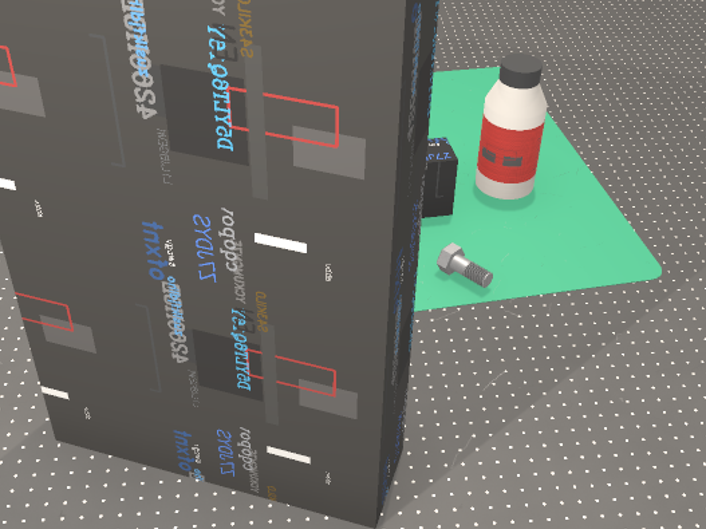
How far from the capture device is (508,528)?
0.484m

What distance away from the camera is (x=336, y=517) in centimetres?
48.6

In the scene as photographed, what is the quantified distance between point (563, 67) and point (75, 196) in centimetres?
60.3

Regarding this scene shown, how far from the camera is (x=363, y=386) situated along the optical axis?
0.417 meters

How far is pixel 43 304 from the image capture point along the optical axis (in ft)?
1.480

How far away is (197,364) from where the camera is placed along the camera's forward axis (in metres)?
0.443

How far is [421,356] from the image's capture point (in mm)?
579

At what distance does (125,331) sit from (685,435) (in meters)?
0.322

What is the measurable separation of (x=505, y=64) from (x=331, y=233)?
1.118ft

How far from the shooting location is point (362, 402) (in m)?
0.424

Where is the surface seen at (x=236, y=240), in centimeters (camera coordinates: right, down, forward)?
(-4.9, -1.0, 38.5)

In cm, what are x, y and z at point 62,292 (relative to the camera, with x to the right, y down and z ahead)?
(-13.8, 1.3, 44.1)

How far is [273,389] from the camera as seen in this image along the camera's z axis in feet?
1.434

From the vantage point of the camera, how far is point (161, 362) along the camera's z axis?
0.451 meters

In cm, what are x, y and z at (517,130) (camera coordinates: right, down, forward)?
(12.1, -9.8, 67.0)

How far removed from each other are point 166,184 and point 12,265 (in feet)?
0.363
